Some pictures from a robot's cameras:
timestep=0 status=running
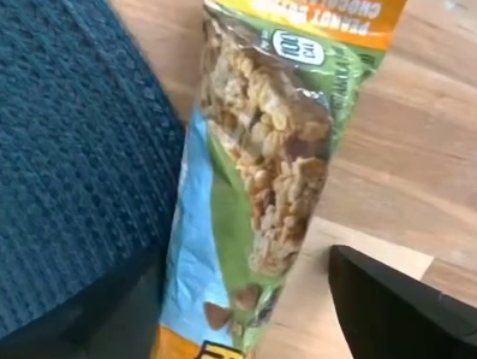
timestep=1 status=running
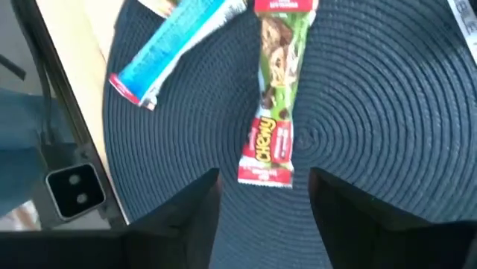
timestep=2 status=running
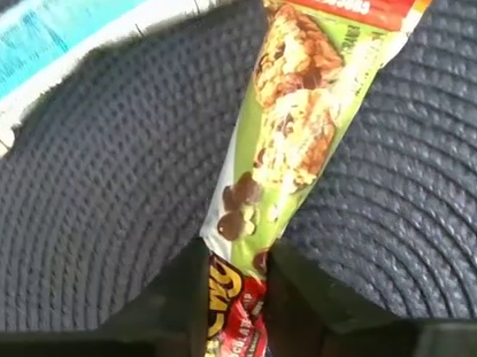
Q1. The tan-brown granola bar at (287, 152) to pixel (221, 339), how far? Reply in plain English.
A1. Roughly 49 millimeters.

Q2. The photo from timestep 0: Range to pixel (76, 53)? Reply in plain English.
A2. 91 millimeters, roughly.

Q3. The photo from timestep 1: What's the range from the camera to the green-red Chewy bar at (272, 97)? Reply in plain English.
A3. Maybe 164 millimeters.

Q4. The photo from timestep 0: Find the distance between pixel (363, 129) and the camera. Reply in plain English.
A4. Around 100 millimeters.

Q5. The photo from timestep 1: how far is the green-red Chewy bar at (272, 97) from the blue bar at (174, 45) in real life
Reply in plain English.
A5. Best guess: 83 millimeters.

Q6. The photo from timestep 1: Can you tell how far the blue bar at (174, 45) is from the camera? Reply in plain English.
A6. 178 millimeters, roughly.

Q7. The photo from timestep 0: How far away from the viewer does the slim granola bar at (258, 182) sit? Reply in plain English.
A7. About 85 millimeters from the camera.

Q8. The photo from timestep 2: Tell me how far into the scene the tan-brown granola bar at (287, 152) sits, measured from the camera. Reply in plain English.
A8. It's 92 millimeters away.

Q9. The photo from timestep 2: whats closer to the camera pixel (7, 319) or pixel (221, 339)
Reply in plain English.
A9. It's pixel (221, 339).

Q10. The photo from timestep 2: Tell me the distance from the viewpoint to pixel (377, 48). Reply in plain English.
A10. Around 94 millimeters.

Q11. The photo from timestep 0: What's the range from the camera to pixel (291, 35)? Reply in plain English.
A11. Estimated at 82 millimeters.

